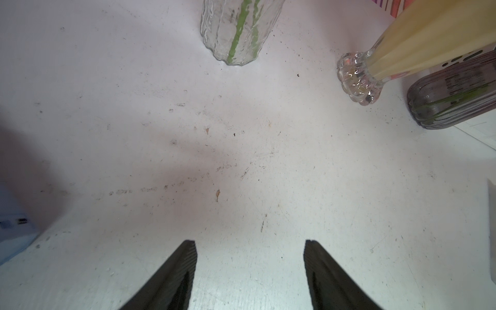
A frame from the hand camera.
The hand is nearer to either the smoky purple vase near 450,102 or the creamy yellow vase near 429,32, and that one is the creamy yellow vase.
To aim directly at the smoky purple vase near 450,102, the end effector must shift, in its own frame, up.
